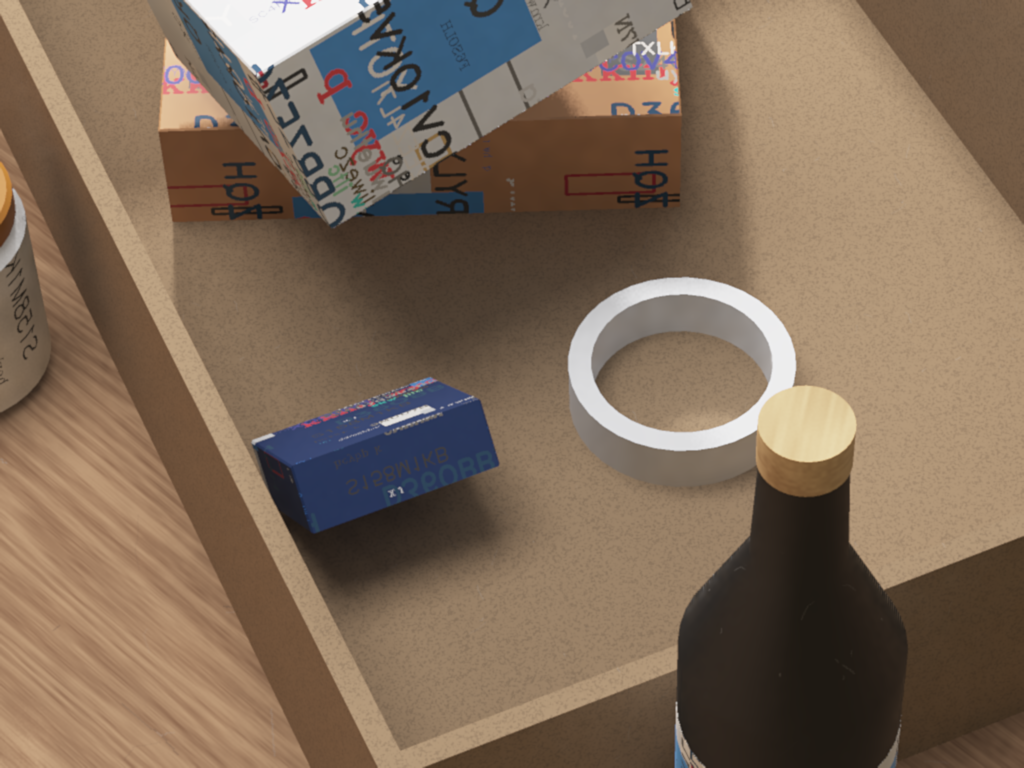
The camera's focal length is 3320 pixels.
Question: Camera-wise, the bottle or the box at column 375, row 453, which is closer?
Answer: bottle

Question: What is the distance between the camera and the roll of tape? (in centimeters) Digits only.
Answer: 142

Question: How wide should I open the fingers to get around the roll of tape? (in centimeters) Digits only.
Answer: 9

